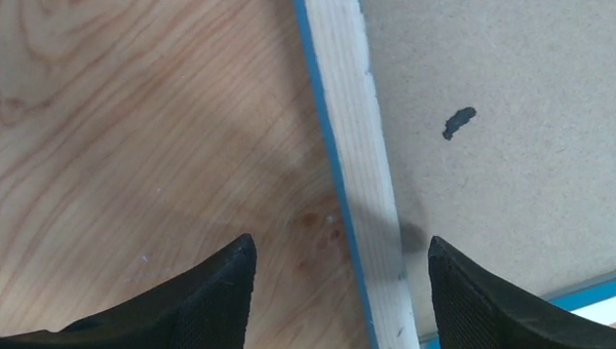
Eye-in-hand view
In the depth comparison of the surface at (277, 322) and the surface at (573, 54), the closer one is the surface at (573, 54).
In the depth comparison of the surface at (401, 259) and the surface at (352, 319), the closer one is the surface at (401, 259).
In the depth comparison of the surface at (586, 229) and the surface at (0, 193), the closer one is the surface at (0, 193).
